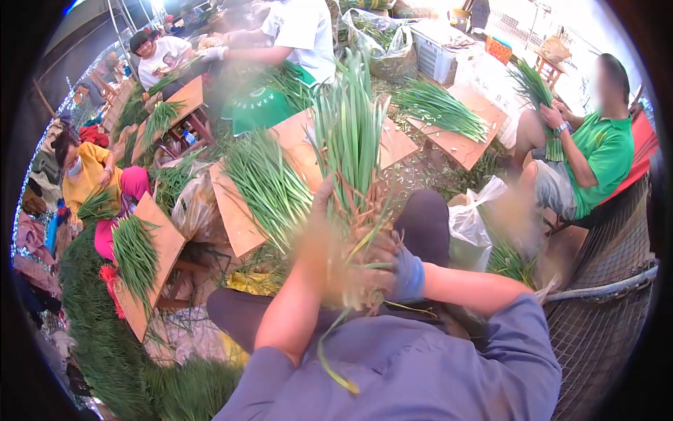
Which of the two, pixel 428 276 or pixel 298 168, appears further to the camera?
pixel 298 168

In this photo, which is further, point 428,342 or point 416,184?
point 416,184

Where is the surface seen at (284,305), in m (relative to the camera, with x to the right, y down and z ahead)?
(-0.087, 0.169, 0.324)

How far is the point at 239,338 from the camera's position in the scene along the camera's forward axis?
1.674ft

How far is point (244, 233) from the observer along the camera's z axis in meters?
0.617

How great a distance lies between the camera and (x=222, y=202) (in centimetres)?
66.5

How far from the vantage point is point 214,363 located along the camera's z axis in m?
0.758

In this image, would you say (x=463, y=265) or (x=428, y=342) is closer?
(x=428, y=342)

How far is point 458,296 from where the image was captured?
0.308 metres

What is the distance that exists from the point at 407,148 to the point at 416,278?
1.566 ft

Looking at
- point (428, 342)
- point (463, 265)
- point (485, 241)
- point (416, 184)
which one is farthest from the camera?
point (416, 184)

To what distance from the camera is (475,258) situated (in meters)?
0.589

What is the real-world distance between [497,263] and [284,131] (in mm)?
925

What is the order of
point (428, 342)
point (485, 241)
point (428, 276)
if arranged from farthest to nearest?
point (485, 241) > point (428, 276) > point (428, 342)

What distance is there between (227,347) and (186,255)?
22.02 inches

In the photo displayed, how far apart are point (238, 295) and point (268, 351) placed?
31.5 cm

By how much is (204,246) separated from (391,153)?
1.037m

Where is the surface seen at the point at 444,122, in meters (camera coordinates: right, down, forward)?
(0.476, -0.362, 0.820)

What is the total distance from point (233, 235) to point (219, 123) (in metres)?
1.088

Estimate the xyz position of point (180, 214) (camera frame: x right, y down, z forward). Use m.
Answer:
(-0.645, 0.043, 0.721)

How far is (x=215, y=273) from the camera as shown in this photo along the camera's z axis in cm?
97.9

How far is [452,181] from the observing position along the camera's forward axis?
1.015 m

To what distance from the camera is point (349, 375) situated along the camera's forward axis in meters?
0.211
